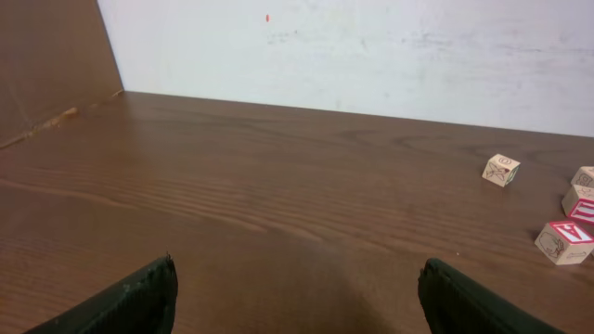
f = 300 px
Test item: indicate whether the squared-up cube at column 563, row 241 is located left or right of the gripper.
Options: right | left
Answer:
right
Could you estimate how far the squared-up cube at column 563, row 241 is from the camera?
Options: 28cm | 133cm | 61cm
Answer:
28cm
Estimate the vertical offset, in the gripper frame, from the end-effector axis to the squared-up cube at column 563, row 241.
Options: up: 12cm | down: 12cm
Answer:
down: 12cm
